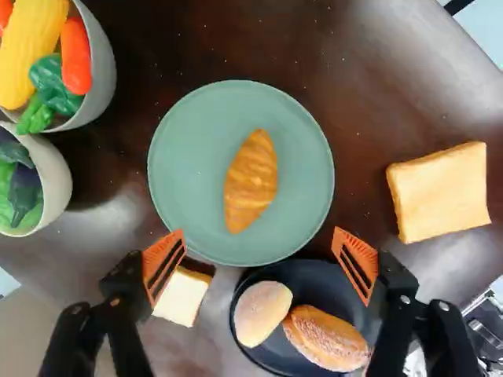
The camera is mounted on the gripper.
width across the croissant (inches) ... 2.6
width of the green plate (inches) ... 10.1
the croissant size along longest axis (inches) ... 4.7
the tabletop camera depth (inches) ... 8.6
